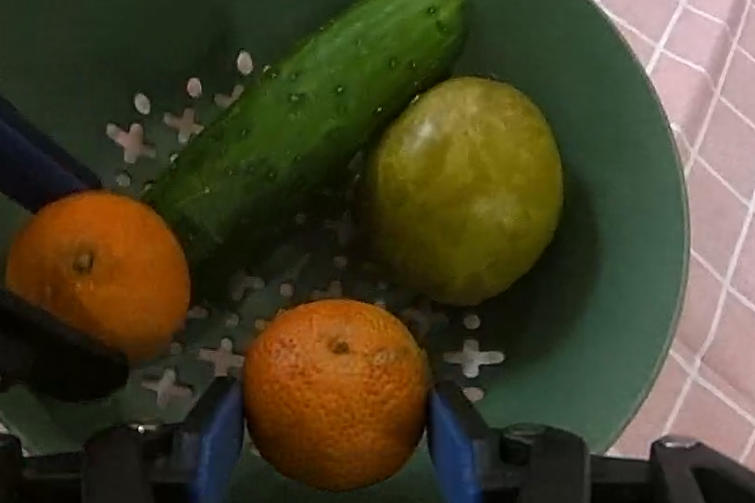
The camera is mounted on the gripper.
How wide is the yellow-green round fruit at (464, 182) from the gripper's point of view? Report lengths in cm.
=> ~5.7 cm
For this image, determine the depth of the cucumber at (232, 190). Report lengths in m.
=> ~0.192 m
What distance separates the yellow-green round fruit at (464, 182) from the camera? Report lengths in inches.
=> ~7.4 in
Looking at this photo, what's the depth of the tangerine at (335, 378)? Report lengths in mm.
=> ~139 mm
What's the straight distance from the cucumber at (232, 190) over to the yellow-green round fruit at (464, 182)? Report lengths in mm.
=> ~64 mm
